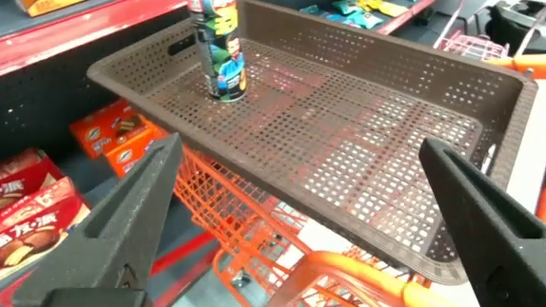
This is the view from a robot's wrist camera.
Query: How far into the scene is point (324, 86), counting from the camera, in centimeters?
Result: 54.2 cm
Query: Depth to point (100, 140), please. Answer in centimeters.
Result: 79.9 cm
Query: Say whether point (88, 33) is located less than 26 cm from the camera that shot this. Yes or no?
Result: no
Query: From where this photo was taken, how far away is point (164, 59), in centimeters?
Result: 56.0 cm
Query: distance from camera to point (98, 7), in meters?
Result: 0.484 m
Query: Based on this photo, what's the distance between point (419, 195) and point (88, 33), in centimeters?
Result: 52.7 cm
